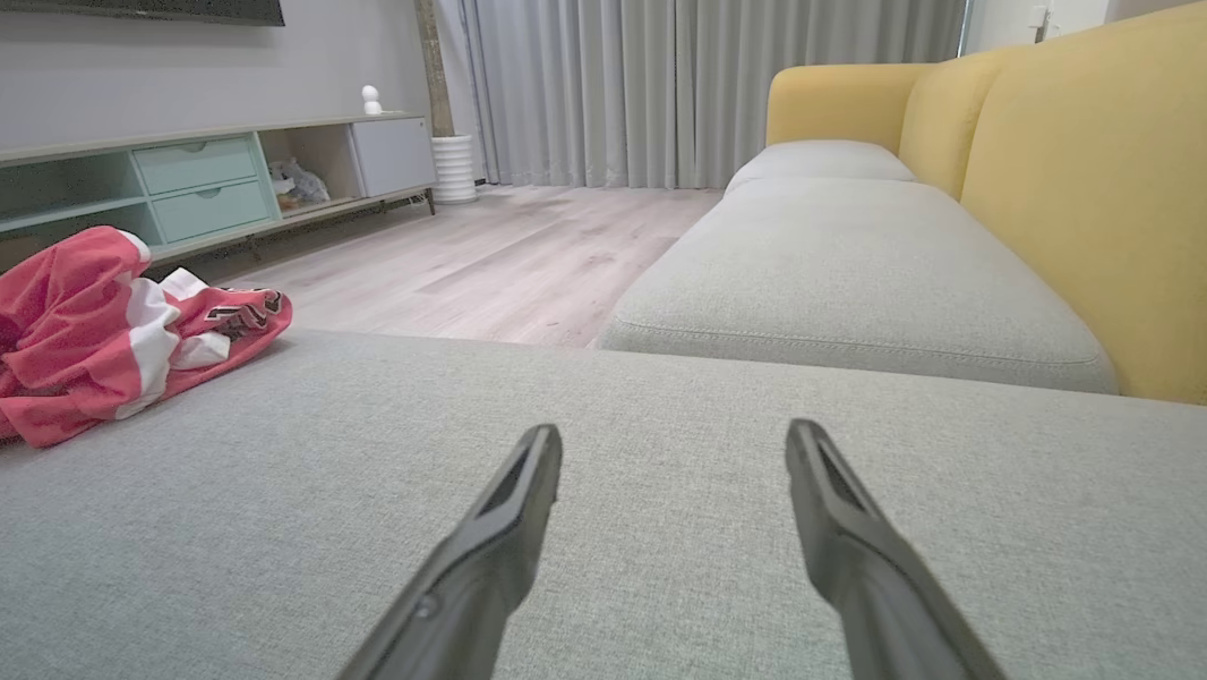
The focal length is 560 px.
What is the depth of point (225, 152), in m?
1.887
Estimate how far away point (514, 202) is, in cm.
327.4
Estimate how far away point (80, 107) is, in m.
1.730
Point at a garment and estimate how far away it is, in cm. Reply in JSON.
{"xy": [63, 329], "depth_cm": 35.1}
